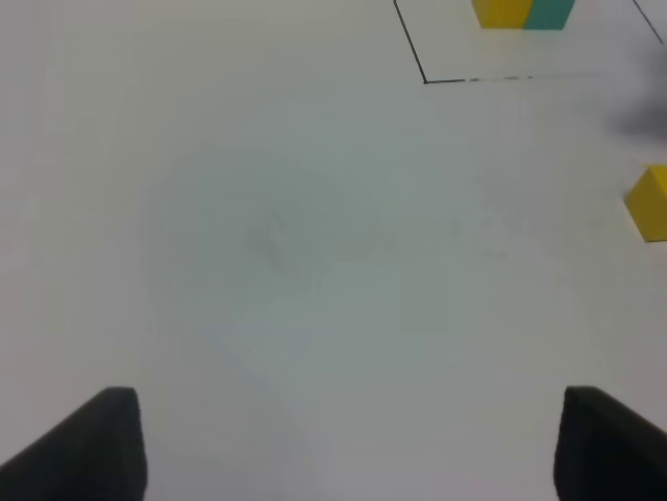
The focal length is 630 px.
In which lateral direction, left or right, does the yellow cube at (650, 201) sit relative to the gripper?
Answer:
Right
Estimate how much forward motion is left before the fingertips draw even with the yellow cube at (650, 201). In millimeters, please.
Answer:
307 mm
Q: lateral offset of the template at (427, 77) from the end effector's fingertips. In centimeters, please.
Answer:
Right by 7.1 cm
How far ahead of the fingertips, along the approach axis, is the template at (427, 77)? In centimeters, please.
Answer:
42.6 cm
